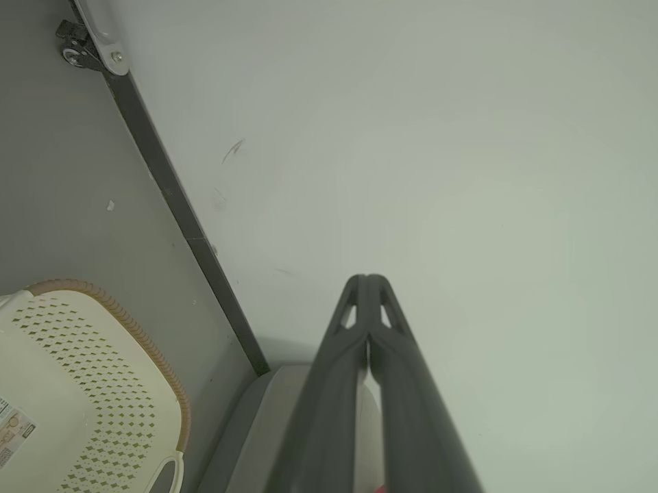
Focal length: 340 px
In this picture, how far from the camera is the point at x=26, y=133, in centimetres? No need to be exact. 45 cm
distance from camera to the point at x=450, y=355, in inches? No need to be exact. 30 in
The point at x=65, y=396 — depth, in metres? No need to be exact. 0.47 m
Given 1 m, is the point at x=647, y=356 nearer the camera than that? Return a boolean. true
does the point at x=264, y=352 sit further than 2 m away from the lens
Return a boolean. false
